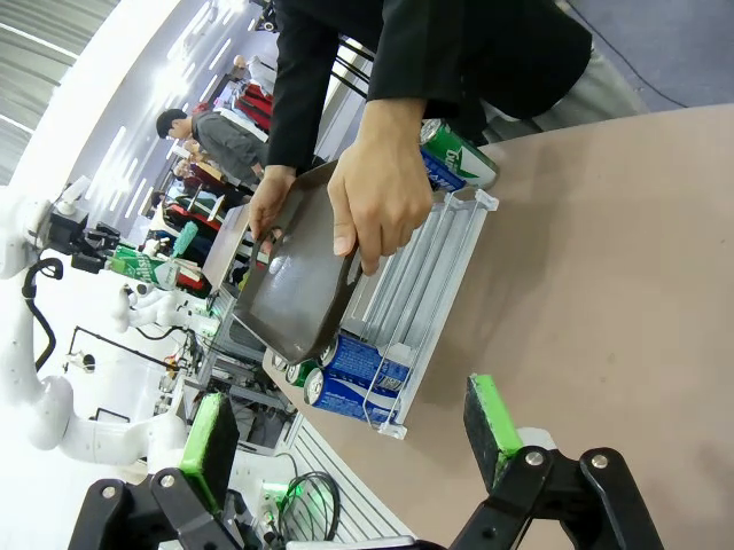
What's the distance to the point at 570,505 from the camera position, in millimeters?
The camera is 90 millimeters from the point at 570,505.

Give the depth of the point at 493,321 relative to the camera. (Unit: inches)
Its depth is about 20.3 inches.

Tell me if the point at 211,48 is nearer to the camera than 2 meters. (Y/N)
N

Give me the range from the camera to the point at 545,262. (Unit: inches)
Somewhere near 18.9 inches.

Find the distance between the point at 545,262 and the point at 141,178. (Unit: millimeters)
About 4576 millimeters apart.

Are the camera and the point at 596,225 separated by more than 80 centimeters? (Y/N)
N

